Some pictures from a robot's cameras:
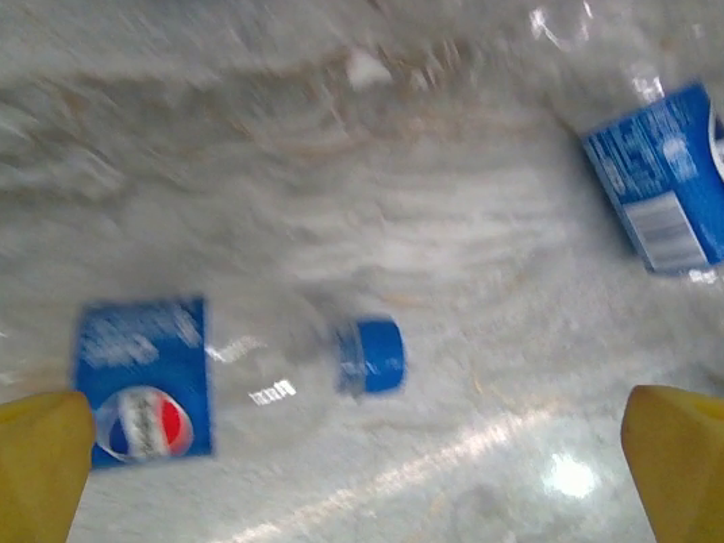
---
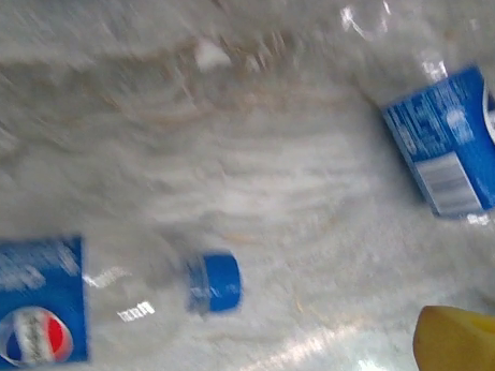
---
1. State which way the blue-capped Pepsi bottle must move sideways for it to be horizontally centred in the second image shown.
right
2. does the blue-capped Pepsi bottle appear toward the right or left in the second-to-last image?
left
